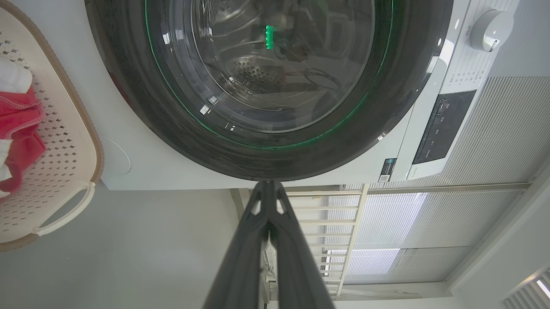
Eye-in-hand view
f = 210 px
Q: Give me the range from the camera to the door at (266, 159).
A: ~0.417 meters
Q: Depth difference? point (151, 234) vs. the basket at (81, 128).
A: ~0.353 meters
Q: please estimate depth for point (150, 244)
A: ~0.704 meters
